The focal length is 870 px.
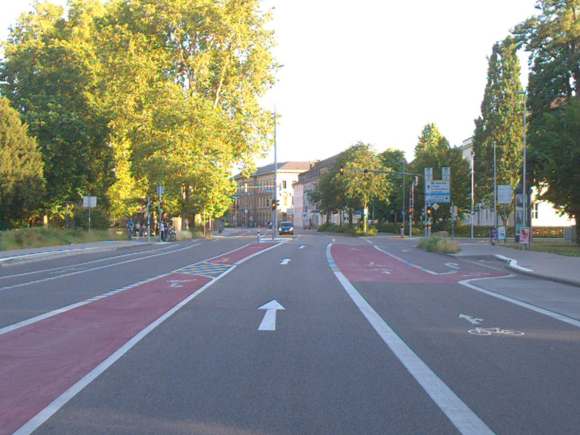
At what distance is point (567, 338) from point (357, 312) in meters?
3.96

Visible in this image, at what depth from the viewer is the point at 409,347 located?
34.7 ft

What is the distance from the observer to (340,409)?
703 centimetres

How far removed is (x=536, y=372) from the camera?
29.0 ft

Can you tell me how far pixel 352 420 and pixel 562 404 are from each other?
1913 mm

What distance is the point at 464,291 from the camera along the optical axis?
19676 millimetres

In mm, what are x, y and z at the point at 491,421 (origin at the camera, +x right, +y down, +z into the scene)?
(1551, 1494, 6701)

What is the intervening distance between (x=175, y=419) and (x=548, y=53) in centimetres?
5819

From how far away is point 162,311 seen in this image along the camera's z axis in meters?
14.3

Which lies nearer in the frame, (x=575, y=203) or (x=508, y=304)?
(x=508, y=304)

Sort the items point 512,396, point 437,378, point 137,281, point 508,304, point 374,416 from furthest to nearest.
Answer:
point 137,281 > point 508,304 > point 437,378 > point 512,396 > point 374,416

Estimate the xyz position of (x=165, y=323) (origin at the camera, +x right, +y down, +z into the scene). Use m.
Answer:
(-1.78, 1.46, 12.59)

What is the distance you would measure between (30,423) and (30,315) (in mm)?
8550

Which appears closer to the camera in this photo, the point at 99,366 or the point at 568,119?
the point at 99,366

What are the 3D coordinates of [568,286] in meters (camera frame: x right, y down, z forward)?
(6.90, 1.63, 21.48)

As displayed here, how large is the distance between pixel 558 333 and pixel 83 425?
7.65 meters

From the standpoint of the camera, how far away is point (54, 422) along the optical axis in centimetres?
654

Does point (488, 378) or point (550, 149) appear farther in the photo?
point (550, 149)

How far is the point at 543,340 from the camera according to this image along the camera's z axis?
11.3 metres

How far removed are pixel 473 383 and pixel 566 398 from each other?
0.97 m

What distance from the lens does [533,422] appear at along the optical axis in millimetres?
6631

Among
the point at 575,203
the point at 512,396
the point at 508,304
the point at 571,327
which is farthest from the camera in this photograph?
the point at 575,203

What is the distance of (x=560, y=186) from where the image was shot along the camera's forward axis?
184 feet
